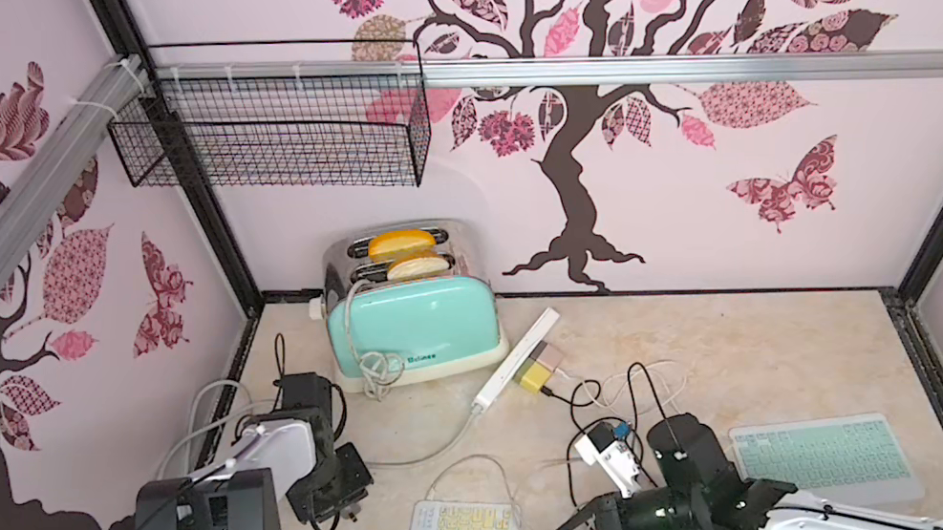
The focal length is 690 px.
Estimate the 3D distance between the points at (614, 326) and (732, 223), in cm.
26.3
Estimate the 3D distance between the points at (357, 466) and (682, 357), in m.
0.545
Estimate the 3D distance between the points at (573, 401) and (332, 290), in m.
0.400
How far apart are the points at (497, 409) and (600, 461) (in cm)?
31.9
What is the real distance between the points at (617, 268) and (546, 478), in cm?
42.6
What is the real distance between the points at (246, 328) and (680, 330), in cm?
78.2
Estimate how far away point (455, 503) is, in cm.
98.0
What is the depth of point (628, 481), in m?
0.781
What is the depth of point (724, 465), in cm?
69.7
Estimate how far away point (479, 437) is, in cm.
104.7
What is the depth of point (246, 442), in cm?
63.2
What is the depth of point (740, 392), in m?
1.103
